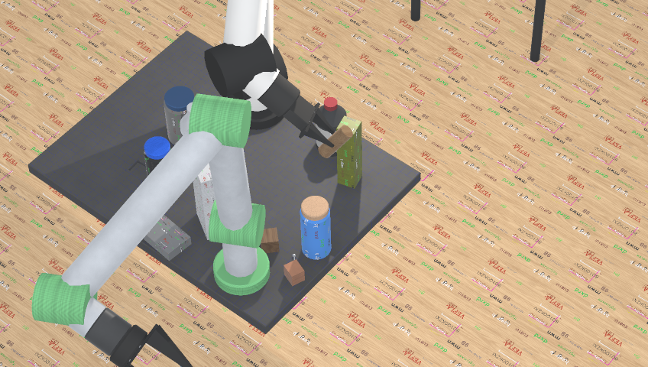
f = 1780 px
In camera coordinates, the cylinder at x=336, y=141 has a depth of 3.64 metres.
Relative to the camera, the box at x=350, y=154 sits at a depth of 3.84 metres.
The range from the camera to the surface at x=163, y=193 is 3.30 metres.
